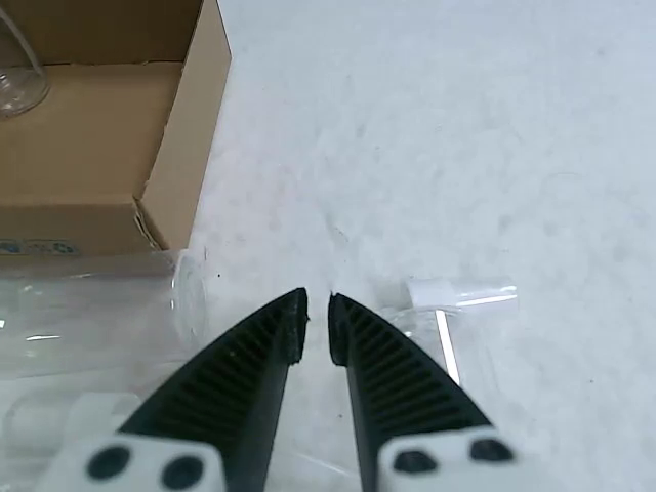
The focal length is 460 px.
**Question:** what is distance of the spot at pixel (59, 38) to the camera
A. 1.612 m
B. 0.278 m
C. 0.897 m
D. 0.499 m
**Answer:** B

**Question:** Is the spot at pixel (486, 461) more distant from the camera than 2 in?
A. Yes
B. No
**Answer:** A

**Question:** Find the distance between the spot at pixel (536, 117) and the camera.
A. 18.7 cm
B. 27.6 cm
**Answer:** B

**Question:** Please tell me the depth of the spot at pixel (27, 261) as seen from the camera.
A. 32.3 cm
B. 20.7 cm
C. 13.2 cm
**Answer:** B

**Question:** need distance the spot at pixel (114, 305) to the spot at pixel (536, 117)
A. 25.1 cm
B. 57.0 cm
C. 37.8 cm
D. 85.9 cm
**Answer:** A

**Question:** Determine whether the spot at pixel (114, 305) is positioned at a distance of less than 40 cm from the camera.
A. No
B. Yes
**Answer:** B

